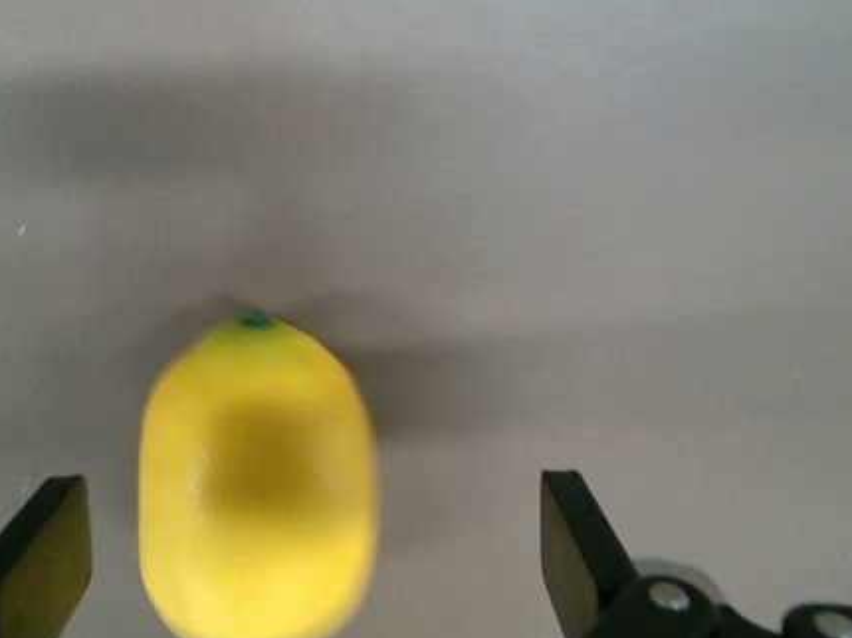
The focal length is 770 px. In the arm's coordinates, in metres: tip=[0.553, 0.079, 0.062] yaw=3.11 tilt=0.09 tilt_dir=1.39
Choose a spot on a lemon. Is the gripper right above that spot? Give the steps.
Lemon: at (256, 436)
Spot straight below the gripper: (322, 428)
Offset right in the picture ~ -0.016 m
Offset up in the picture ~ 0.000 m
Picture right, in the arm's axes = (cos(yaw), sin(yaw)) = (cos(3.11), sin(3.11)) = (-1.000, 0.032)
Picture up, in the arm's axes = (-sin(yaw), cos(yaw)) = (-0.032, -1.000)
Move = offset right * picture right + offset up * picture up = -0.016 * (-1.000, 0.032) + 0.000 * (-0.032, -1.000) = (0.016, -0.001) m
Goal = tip + move = (0.553, 0.079) + (0.016, -0.001) = (0.569, 0.078) m
Length of the move = sqrt(0.016**2 + (-0.001)**2) = 0.016 m
Lined up (within 0.02 m)? 0.016 < 0.02, so yes
